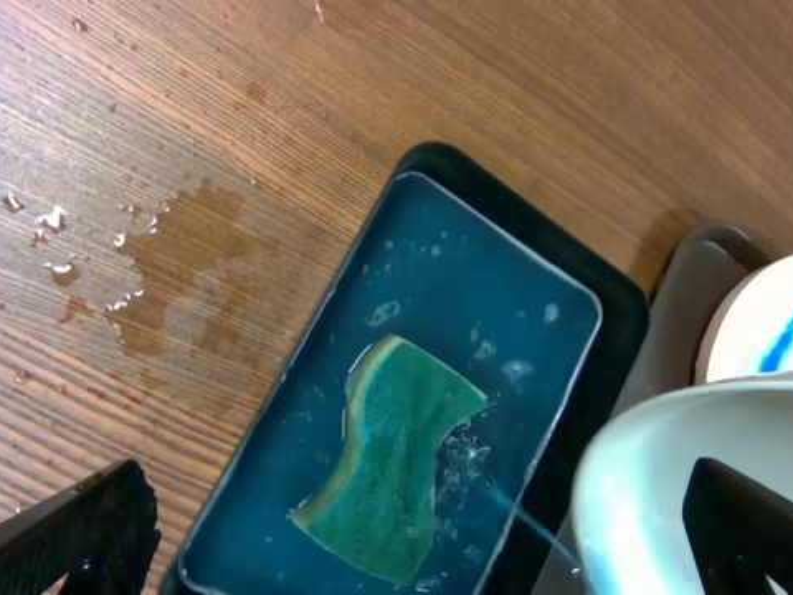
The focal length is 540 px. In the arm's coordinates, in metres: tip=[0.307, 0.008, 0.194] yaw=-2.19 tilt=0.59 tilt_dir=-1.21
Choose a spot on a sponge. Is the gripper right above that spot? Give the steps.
Sponge: at (369, 514)
Going straight down, the gripper lands at: (281, 369)
Gap right in the image ≈ 0.043 m
Gap up in the image ≈ -0.075 m
Image right, in the arm's axes = (cos(yaw), sin(yaw)) = (cos(-2.19), sin(-2.19)) = (-0.580, -0.814)
Image up, in the arm's axes = (-sin(yaw), cos(yaw)) = (0.814, -0.580)
Move = gap right × image right + gap up × image up = 0.043 × (-0.580, -0.814) + (-0.075) × (0.814, -0.580) = (-0.086, 0.008) m
Target = tip + move = (0.307, 0.008) + (-0.086, 0.008) = (0.221, 0.016) m
Length of the move = √((-0.086)² + 0.008²) = 0.086 m
Lined up (within 0.02 m)? 0.086 ≥ 0.02, so no
